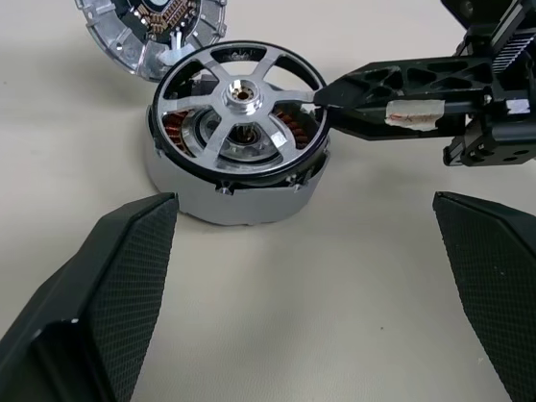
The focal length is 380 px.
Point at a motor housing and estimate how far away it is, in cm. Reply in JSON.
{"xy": [226, 200], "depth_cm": 16.4}
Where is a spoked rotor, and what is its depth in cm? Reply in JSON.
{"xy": [241, 107], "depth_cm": 17.1}
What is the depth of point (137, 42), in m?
0.18
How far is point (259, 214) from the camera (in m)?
0.18
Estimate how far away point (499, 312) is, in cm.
7.4
